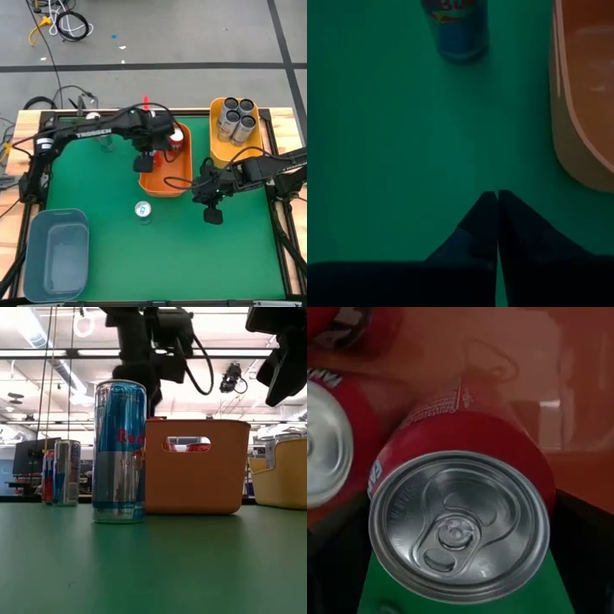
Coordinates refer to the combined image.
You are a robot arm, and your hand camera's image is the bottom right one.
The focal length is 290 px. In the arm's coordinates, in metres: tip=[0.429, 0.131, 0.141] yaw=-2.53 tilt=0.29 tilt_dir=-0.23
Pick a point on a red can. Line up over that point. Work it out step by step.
Red can: pixel (460, 520)
Going straight down, the gripper lands at: (453, 504)
Offset right in the image ~ 0.005 m
Offset up in the image ~ 0.004 m
Image right, in the arm's axes = (cos(yaw), sin(yaw)) = (cos(-2.53), sin(-2.53)) = (-0.819, -0.574)
Image up, in the arm's axes = (-sin(yaw), cos(yaw)) = (0.574, -0.819)
Move = offset right * image right + offset up * image up = 0.005 * (-0.819, -0.574) + 0.004 * (0.574, -0.819) = (-0.002, -0.006) m
Target = tip + move = (0.429, 0.131) + (-0.002, -0.006) = (0.427, 0.125) m
Length of the move = sqrt((-0.002)**2 + (-0.006)**2) = 0.006 m
Lined up before moving (within 0.02 m)? 0.006 < 0.02, so yes
